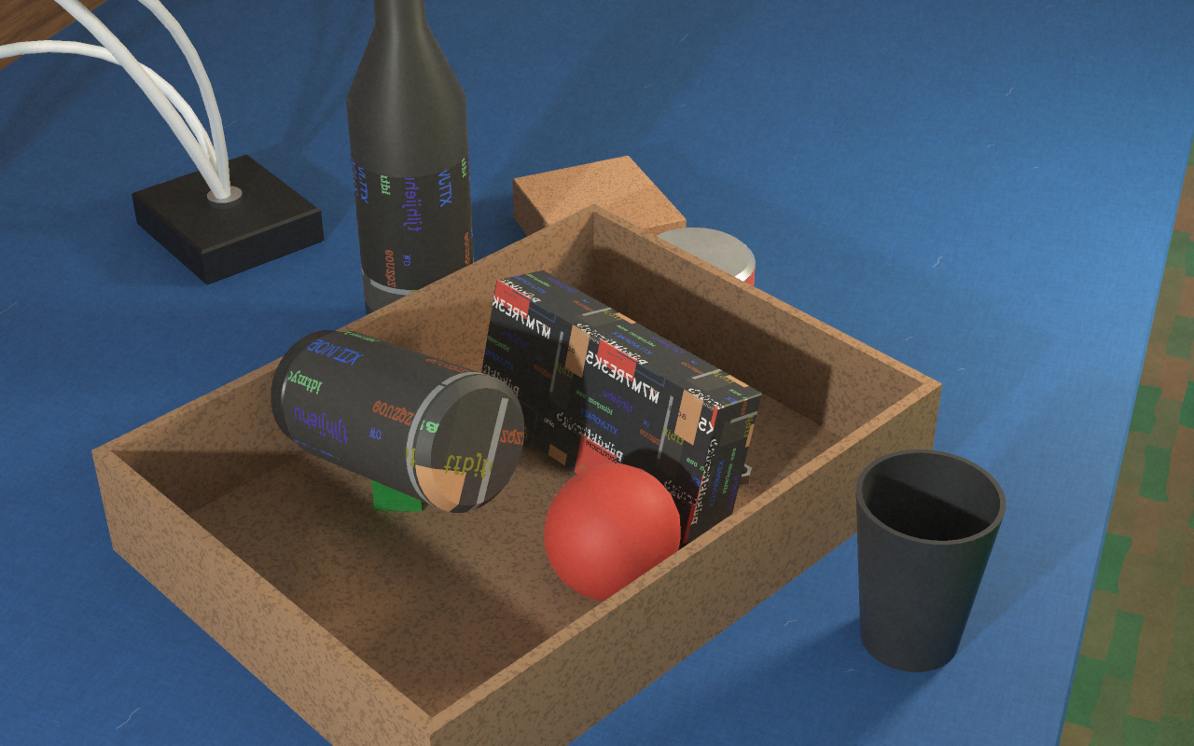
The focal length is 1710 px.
* **the cup at pixel (x=918, y=573)/the point at (x=493, y=539) farther from lens:** the point at (x=493, y=539)
* **range delta the point at (x=462, y=77) minus the jar at pixel (x=399, y=418):** 600 millimeters
* **the box at pixel (x=620, y=395) depth value:** 1014 millimeters
* **more distant of the point at (x=979, y=134) / the point at (x=715, y=514):** the point at (x=979, y=134)
* **depth reading for the point at (x=281, y=604):** 870 millimeters
* **depth of the point at (x=686, y=360):** 1013 millimeters
* **the point at (x=117, y=426) distance from viewpoint:** 1113 millimeters
